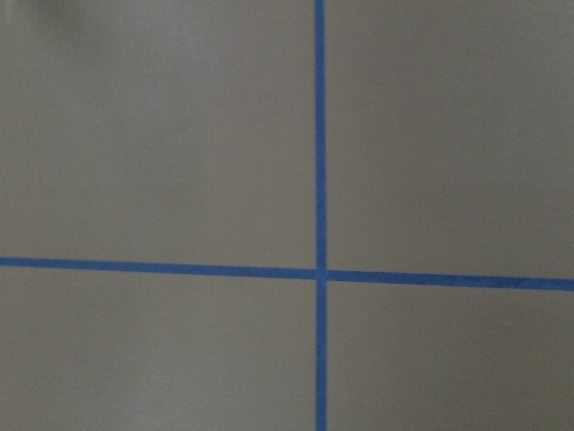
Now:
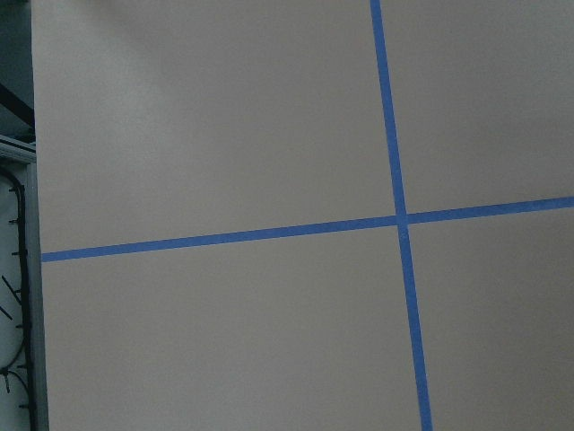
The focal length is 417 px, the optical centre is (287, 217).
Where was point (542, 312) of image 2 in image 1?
[452, 395]
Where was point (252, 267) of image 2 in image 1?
[168, 301]
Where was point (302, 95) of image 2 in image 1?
[239, 129]
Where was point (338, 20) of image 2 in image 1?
[286, 53]
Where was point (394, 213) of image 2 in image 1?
[314, 267]
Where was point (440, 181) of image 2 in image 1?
[366, 240]
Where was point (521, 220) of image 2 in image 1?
[444, 294]
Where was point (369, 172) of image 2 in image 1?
[296, 220]
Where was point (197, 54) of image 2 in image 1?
[143, 73]
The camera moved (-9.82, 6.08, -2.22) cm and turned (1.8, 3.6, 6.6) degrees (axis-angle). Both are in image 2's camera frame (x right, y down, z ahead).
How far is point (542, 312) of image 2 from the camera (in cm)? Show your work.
Same point in image 1: (452, 395)
Lens distortion: small
Corrected for the turn = (452, 395) rotated by (-1.8, -3.6, -6.6) degrees = (444, 388)
Disparity in x = 444 − 542 = -98 px
Pixels from centre = 444 − 287 = 157 px
Depth = (focal length × move right − pixels from centre × move ahead) / disparity = (417 × (-9.82) − 157 × (-2.22)) / (-98) = (-4094.94 − (-348.54)) / (-98) = -3746.4 / (-98) = 38.2 cm
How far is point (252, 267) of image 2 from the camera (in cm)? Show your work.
Same point in image 1: (168, 301)
Lens distortion: small
Corrected for the turn = (168, 301) rotated by (-1.8, -3.6, -6.6) degrees = (150, 332)
Disparity in x = 150 − 252 = -102 px
Pixels from centre = 150 − 287 = -137 px
Depth = (focal length × move right − pixels from centre × move ahead) / disparity = (417 × (-9.82) − (-137) × (-2.22)) / (-102) = (-4094.94 − 304.14) / (-102) = -4399.08 / (-102) = 43.1 cm
